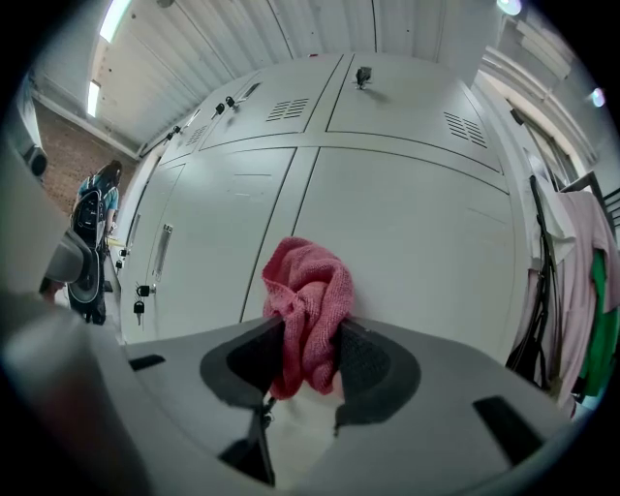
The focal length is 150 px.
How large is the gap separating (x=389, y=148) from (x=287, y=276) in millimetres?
180

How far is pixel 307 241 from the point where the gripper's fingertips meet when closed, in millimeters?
61

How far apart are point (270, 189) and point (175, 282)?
8.33 inches

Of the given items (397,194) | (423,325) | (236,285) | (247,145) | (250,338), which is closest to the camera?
(250,338)

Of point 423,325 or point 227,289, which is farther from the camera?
point 227,289

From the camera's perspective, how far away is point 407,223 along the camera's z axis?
121mm

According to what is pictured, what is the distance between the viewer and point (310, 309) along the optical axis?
0.311 feet

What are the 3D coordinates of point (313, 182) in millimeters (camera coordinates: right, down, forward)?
(4, -69, 153)

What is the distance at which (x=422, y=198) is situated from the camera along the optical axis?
0.121 meters

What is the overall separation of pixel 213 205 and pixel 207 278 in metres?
0.104

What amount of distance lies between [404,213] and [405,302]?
0.081 meters

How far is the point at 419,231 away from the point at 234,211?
20.8 centimetres

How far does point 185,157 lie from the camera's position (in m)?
0.264

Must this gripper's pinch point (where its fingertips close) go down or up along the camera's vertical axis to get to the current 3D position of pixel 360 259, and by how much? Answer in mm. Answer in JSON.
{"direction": "up", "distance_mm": 41}

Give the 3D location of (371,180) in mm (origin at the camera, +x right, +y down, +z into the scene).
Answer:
(63, -67, 137)

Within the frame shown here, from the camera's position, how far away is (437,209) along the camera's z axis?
115mm

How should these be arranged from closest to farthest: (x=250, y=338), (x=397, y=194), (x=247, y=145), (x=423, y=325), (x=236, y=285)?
(x=250, y=338) < (x=423, y=325) < (x=397, y=194) < (x=236, y=285) < (x=247, y=145)

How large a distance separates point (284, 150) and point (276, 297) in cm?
18.1

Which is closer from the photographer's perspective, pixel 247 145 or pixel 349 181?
pixel 349 181

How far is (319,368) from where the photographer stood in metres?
0.089

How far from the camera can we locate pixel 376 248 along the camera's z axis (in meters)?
0.124

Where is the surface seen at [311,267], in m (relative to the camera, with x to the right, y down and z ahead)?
(0.001, 0.018, 0.113)

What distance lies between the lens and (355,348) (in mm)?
75

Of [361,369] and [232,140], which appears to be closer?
[361,369]

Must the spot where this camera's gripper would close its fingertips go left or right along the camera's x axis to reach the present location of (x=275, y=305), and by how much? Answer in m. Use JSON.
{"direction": "left", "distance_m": 0.021}

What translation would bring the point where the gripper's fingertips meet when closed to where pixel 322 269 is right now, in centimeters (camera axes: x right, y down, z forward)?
(1.6, -3.4, 0.4)

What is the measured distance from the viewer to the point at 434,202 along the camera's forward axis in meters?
0.117
